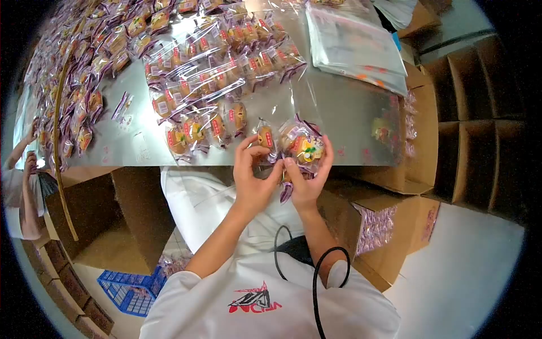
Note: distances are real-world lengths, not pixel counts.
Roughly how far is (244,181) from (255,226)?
0.232m

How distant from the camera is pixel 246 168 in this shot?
0.309m

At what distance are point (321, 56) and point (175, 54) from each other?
13.81 inches

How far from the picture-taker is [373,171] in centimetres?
66.8

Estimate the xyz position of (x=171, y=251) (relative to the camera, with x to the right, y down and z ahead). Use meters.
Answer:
(-0.701, 0.609, 1.018)

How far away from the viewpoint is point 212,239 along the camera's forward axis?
331mm

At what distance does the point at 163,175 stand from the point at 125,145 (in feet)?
0.489

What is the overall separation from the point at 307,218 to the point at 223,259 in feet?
0.641

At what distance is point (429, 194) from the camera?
621mm

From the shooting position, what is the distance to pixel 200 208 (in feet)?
1.512

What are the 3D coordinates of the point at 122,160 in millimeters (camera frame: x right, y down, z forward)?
(-377, -20, 336)

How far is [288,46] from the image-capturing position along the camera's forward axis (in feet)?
1.048

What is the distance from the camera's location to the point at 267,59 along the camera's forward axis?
316 mm

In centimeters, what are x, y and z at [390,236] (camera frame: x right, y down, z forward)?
(67.4, 37.5, 72.5)

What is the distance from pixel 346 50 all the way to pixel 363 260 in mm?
974

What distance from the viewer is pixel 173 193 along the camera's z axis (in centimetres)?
45.0

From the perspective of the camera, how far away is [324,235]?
0.351 m
